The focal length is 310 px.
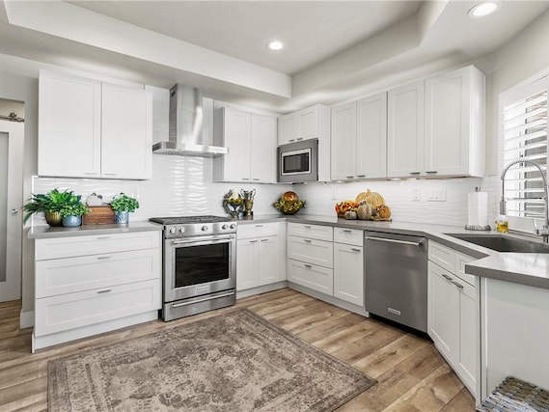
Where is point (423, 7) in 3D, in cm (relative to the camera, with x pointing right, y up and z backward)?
(118, 158, -242)

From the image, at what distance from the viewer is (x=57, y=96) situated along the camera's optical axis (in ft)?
9.34

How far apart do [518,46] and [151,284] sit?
3774mm

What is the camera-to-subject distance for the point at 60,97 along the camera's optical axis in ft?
9.38

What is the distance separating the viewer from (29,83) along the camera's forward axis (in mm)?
3001

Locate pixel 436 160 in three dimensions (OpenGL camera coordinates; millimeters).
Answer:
(1512, 423, -2837)

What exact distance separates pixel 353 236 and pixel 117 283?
2308mm

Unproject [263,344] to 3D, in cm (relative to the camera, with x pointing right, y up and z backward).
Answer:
(-8, -114, -255)

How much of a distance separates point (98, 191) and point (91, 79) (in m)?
1.11

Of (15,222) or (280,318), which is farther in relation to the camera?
(15,222)

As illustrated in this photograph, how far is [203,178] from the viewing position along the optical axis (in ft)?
13.4

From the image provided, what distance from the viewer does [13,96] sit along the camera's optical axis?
2.93 m

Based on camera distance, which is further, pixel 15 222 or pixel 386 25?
pixel 15 222

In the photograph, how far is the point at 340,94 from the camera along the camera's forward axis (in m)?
3.81

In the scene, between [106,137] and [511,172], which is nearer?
[511,172]

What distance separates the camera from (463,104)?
8.70 ft

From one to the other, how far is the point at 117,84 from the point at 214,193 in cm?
164

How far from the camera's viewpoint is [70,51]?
110 inches

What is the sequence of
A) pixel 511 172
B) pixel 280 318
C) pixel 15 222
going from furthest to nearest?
pixel 15 222 > pixel 280 318 > pixel 511 172

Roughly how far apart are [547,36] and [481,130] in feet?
2.71

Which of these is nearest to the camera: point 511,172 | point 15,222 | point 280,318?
point 511,172

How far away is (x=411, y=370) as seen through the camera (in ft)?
7.02

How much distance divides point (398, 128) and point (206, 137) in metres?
2.42
